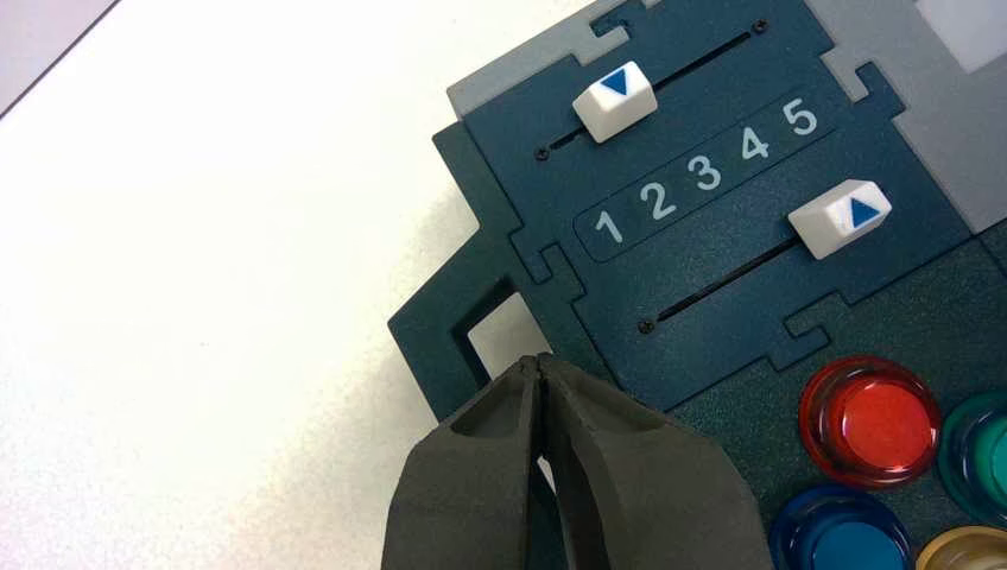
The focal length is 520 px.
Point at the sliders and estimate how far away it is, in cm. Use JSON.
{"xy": [613, 100], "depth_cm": 13.2}
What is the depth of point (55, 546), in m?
0.228
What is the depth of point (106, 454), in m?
0.228
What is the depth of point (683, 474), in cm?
7.5
